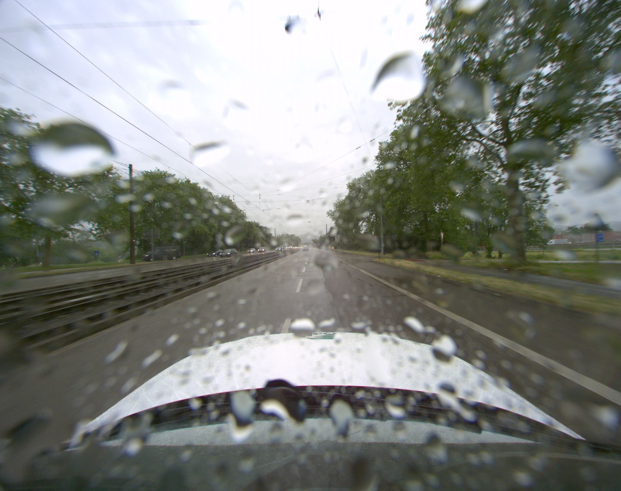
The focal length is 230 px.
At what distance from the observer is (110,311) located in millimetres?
5756

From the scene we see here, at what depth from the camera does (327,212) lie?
79.9m

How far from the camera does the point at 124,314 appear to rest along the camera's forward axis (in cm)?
496

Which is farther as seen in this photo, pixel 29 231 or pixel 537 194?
pixel 29 231

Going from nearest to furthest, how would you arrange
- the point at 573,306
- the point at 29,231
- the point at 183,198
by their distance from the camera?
the point at 573,306
the point at 29,231
the point at 183,198

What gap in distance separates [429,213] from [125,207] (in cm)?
3787

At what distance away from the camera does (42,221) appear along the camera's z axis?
74.5 feet

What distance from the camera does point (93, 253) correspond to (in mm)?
36461

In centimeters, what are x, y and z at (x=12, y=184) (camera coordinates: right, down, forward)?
(-2433, -477, 1869)

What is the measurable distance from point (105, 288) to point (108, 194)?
21.1 meters

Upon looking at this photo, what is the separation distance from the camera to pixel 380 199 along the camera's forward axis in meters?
37.5

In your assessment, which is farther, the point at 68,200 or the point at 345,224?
the point at 345,224

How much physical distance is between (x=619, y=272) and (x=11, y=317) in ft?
69.4

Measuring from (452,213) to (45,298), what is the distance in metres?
32.7

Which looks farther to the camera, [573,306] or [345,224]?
[345,224]

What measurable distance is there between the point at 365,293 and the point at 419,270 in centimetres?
651

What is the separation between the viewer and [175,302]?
250 inches

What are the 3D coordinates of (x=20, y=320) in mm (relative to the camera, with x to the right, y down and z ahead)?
(-6580, 1675, 5192)

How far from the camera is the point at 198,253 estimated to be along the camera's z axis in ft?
194

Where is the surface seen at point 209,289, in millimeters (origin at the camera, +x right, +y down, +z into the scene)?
(-3728, 1597, 8253)

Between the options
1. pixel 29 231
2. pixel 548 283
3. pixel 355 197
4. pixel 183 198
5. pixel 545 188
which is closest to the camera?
pixel 548 283

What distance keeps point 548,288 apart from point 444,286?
104 inches

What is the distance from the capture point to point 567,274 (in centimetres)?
954
